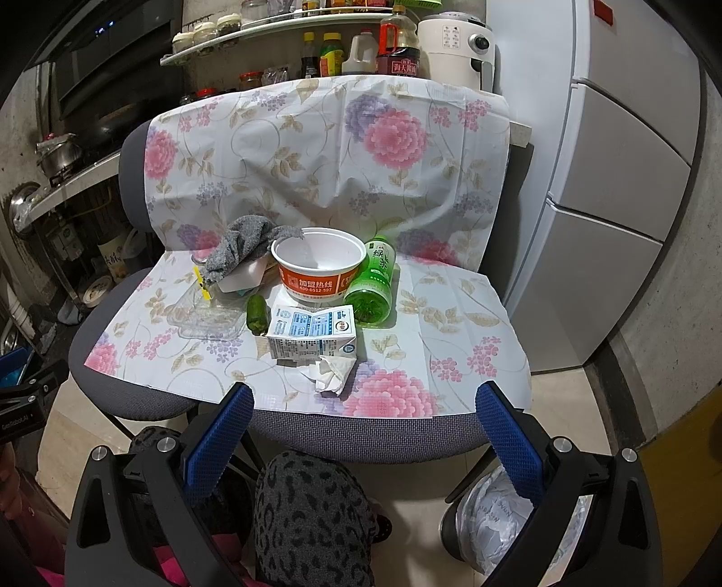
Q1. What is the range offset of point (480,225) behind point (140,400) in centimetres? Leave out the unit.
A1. 19.5

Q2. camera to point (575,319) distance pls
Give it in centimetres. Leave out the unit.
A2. 65.0

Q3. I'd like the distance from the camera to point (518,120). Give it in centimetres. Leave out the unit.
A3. 48.9

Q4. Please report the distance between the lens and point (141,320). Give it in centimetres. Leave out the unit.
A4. 40.5

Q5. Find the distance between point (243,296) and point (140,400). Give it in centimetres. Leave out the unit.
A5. 24.3

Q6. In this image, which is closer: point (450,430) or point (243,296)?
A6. point (450,430)

